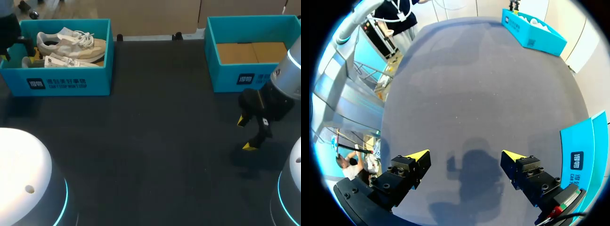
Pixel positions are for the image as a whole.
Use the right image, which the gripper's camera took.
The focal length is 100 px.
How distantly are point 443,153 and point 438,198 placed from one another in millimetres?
138

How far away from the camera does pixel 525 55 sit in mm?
320

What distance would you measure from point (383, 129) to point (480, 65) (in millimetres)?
430

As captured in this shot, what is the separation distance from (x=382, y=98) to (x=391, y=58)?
4.682 feet

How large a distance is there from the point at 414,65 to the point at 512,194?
1.933 ft

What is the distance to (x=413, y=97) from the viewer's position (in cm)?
30.2

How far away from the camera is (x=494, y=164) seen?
0.216 metres

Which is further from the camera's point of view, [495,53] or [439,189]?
[495,53]

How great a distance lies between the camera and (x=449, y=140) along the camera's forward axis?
247 mm

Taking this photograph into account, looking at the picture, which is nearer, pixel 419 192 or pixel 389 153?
pixel 419 192

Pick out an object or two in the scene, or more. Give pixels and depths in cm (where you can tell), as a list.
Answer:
- teal box (582, 151)
- grey worktop (473, 85): 29.0 cm
- shoebox (534, 32)

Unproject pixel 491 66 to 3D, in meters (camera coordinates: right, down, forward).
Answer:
(0.090, -0.172, 0.309)

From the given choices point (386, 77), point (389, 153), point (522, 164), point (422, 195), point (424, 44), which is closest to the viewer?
point (522, 164)

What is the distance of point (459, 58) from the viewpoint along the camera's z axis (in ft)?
1.107

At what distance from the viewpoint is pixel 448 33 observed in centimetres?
43.0

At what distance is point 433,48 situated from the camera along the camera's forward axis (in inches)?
15.19

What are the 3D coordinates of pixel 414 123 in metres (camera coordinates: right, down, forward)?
(-0.155, 0.022, 0.272)

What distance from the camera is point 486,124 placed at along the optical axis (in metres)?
0.250
